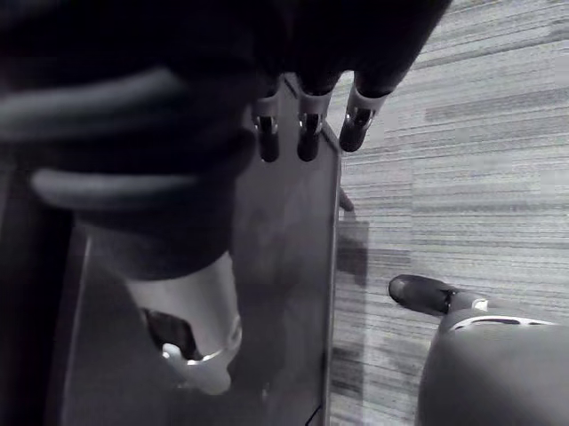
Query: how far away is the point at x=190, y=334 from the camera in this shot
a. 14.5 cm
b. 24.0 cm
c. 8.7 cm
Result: c
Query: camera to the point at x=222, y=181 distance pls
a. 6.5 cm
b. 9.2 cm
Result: a
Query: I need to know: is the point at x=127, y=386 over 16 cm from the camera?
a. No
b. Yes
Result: a
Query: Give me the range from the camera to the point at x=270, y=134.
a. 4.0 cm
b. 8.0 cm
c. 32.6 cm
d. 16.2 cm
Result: d
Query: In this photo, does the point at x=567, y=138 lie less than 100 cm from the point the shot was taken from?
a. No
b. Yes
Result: b
